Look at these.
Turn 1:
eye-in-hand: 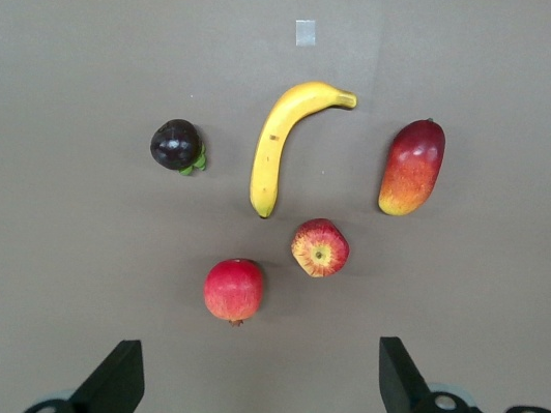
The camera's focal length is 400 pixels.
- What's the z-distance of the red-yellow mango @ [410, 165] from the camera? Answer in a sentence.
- From where the picture was taken, the red-yellow mango @ [410, 165] is about 45.3 cm away.
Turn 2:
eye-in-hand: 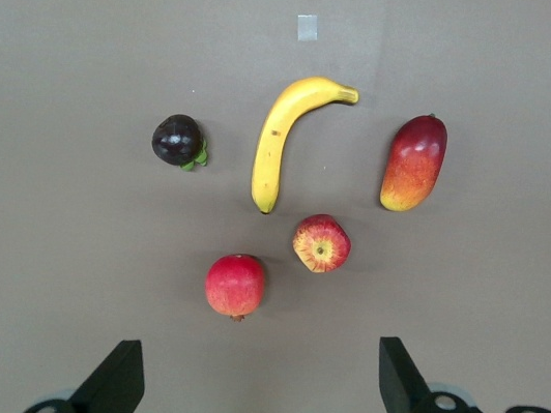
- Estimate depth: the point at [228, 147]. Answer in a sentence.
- Measured from the camera, the point at [228, 147] is 52.3 cm away.
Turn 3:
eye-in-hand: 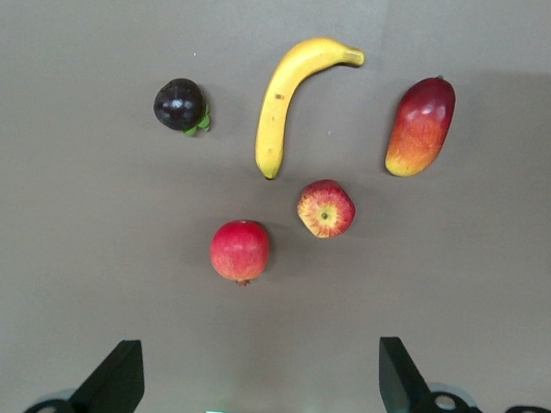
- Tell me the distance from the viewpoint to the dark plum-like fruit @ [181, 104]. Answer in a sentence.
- The dark plum-like fruit @ [181, 104] has a depth from the camera of 46.6 cm.
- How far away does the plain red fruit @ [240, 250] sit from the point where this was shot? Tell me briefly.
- The depth of the plain red fruit @ [240, 250] is 50.0 cm.
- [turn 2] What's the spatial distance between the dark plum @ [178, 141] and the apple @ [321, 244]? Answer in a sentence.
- The straight-line distance between the dark plum @ [178, 141] and the apple @ [321, 244] is 20.8 cm.
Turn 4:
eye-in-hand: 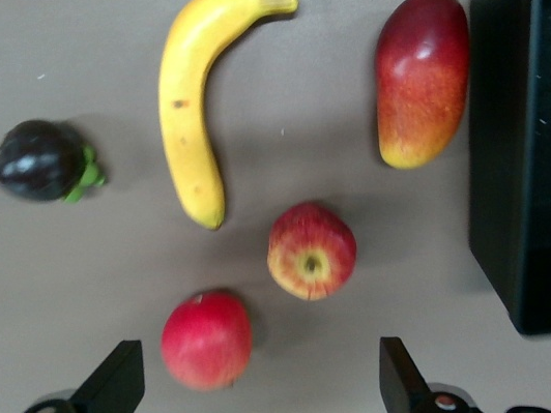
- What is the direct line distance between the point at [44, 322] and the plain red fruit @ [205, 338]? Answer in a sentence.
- A straight line from the point at [44, 322] to the plain red fruit @ [205, 338] would be 18.4 cm long.
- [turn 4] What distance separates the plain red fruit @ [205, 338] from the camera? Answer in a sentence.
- The plain red fruit @ [205, 338] appears at a camera distance of 32.5 cm.
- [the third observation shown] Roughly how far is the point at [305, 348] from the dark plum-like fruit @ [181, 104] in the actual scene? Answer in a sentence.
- In the real scene, the point at [305, 348] and the dark plum-like fruit @ [181, 104] are separated by 39.2 cm, point to point.
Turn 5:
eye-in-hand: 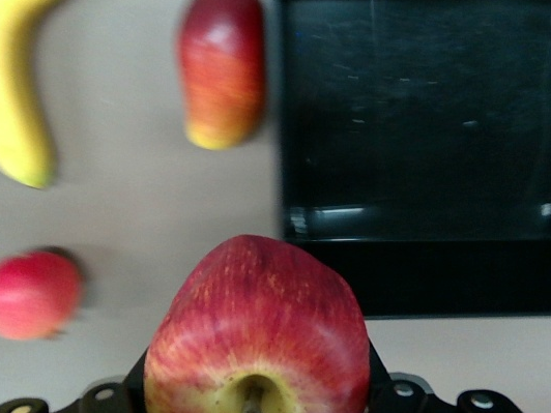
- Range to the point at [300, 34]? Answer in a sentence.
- The point at [300, 34] appears at a camera distance of 30.5 cm.
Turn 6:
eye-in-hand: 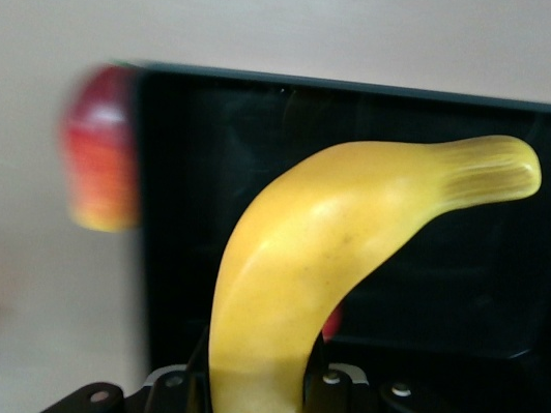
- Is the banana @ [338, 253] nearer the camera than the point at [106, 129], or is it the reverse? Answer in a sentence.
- When the banana @ [338, 253] and the point at [106, 129] are compared by distance to the camera, the closer is the banana @ [338, 253].
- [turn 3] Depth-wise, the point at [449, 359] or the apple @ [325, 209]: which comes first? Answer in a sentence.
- Comparing the point at [449, 359] with the apple @ [325, 209], the nearer to the camera is the apple @ [325, 209].
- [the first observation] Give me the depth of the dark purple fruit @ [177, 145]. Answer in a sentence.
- The z-distance from the camera to the dark purple fruit @ [177, 145] is 47.6 cm.
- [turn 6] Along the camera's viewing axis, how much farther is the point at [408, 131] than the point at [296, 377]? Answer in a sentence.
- With the point at [296, 377] set to zero depth, the point at [408, 131] sits at 16.6 cm.
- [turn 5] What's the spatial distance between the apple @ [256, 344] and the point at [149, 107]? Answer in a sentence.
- The distance of the apple @ [256, 344] from the point at [149, 107] is about 27.3 cm.
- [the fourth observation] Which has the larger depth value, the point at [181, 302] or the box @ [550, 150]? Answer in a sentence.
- Between the point at [181, 302] and the box @ [550, 150], the object deeper in the scene is the point at [181, 302].
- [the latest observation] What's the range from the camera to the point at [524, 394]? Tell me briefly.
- The camera depth at the point at [524, 394] is 32.7 cm.
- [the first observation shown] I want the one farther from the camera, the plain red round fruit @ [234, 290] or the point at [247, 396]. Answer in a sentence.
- Ranking the plain red round fruit @ [234, 290] and the point at [247, 396] by depth, the farther comes out as the point at [247, 396].
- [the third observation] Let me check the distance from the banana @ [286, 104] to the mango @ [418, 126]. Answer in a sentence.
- In the real scene, the banana @ [286, 104] and the mango @ [418, 126] are separated by 15.4 cm, point to point.
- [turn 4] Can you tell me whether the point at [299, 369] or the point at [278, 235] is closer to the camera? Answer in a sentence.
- Between the point at [278, 235] and the point at [299, 369], the nearer to the camera turns out to be the point at [278, 235].
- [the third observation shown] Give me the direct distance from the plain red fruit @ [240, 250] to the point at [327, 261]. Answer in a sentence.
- The point at [327, 261] lies at a distance from the plain red fruit @ [240, 250] of about 13.2 cm.
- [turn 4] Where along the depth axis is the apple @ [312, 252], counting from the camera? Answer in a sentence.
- Looking through the camera, the apple @ [312, 252] is about 29.6 cm away.
